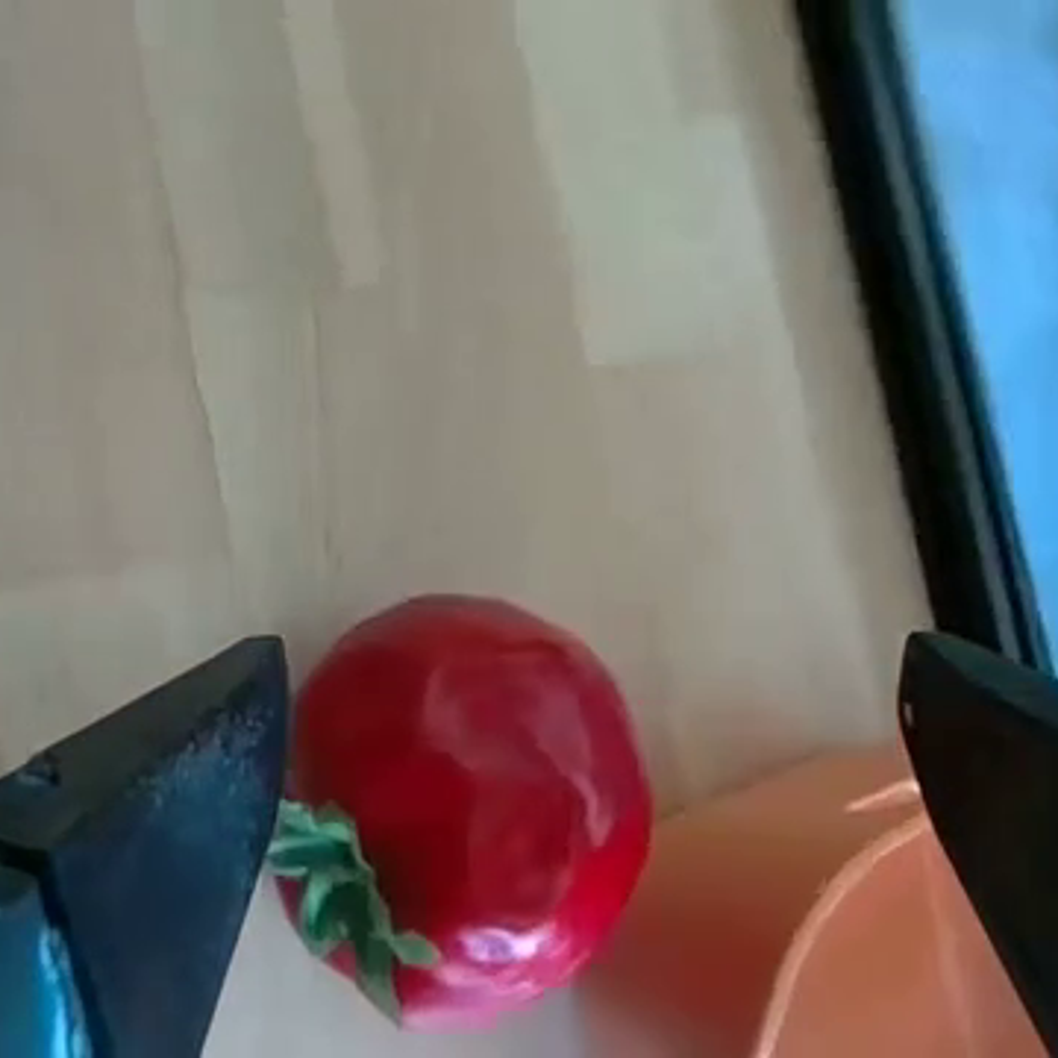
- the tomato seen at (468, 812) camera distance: 5.5 in
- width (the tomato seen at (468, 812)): 2.5 in
